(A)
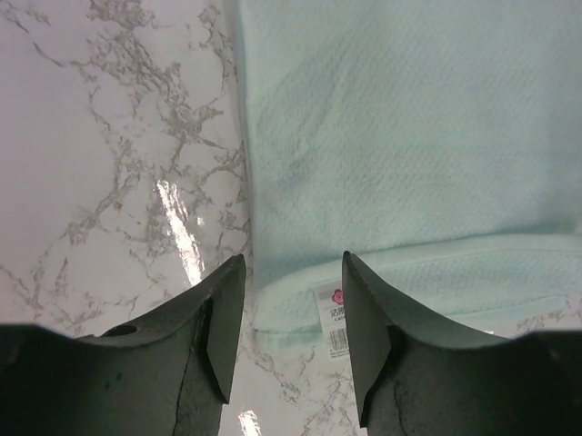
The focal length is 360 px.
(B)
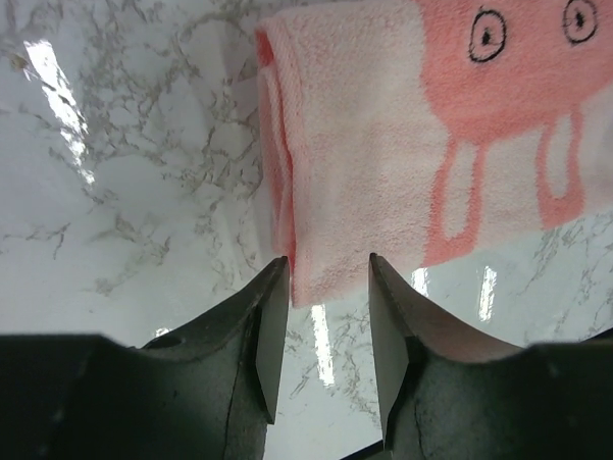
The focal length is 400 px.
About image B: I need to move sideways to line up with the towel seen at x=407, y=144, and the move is 0.035 m to the right.
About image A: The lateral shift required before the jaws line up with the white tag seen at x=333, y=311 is 0.026 m to the right.
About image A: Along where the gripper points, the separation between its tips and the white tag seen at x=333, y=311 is 0.020 m.
